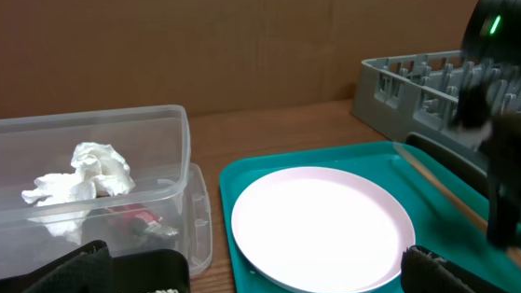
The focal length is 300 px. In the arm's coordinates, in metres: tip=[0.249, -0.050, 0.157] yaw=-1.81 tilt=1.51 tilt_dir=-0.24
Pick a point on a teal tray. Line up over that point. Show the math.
Teal tray: at (446, 233)
Where the gripper would land: below the picture
Error right in the picture ≈ 0.204 m
Error up in the picture ≈ 0.172 m
Picture right, in the arm's axes = (cos(yaw), sin(yaw)) = (cos(-1.81), sin(-1.81)) = (-0.237, -0.972)
Picture up, in the arm's axes = (-sin(yaw), cos(yaw)) = (0.972, -0.237)
Move = error right × picture right + error up × picture up = 0.204 × (-0.237, -0.972) + 0.172 × (0.972, -0.237) = (0.119, -0.239) m
Target = tip + move = (0.249, -0.050) + (0.119, -0.239) = (0.368, -0.289) m
Length of the move = √(0.119² + (-0.239)²) = 0.267 m
Lined up to begin with (within 0.02 m)? 0.267 ≥ 0.02, so no
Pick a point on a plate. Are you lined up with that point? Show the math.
Plate: at (324, 230)
Where the gripper would land: below the picture
Error right in the picture ≈ 0.072 m
Error up in the picture ≈ 0.176 m
Picture right, in the arm's axes = (cos(yaw), sin(yaw)) = (cos(-1.81), sin(-1.81)) = (-0.237, -0.972)
Picture up, in the arm's axes = (-sin(yaw), cos(yaw)) = (0.972, -0.237)
Move = error right × picture right + error up × picture up = 0.072 × (-0.237, -0.972) + 0.176 × (0.972, -0.237) = (0.154, -0.112) m
Target = tip + move = (0.249, -0.050) + (0.154, -0.112) = (0.403, -0.162) m
Length of the move = √(0.154² + (-0.112)²) = 0.190 m
Lined up (within 0.02 m)? 0.190 ≥ 0.02, so no
